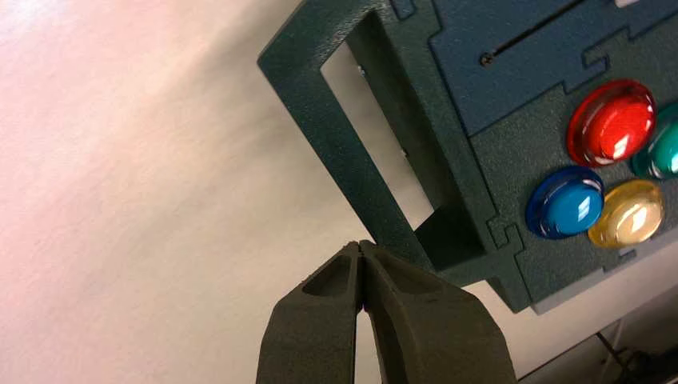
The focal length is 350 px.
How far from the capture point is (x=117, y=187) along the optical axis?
18.3cm

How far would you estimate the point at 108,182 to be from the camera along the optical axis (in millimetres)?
181

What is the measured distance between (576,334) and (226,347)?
0.321 m

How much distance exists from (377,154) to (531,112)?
0.097 m

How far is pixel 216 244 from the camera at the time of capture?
0.210 meters

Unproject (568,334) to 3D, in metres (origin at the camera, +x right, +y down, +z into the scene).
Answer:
(0.221, 0.135, 0.327)

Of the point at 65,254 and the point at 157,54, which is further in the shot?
the point at 65,254

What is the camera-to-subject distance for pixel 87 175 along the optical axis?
17.8 cm

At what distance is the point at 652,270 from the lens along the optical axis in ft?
1.013

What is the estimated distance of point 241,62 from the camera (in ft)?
0.558

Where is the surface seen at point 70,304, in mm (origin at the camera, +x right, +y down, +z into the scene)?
(-162, 68, 208)

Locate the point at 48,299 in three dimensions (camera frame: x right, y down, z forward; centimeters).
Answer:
(-17.2, 6.4, 20.3)

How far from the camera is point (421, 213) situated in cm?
22.3

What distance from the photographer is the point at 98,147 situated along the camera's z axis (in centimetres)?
17.3

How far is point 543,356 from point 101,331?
380mm

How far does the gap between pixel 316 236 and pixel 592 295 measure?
26.8 centimetres

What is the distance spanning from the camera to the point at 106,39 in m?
0.154

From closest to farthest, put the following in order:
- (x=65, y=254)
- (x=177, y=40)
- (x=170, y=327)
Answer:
(x=177, y=40) → (x=65, y=254) → (x=170, y=327)

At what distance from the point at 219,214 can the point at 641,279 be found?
36.8cm

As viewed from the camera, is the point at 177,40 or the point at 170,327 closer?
the point at 177,40

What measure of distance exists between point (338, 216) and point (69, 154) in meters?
0.147

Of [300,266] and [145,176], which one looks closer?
[145,176]

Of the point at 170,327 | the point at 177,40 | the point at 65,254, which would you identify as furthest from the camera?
the point at 170,327
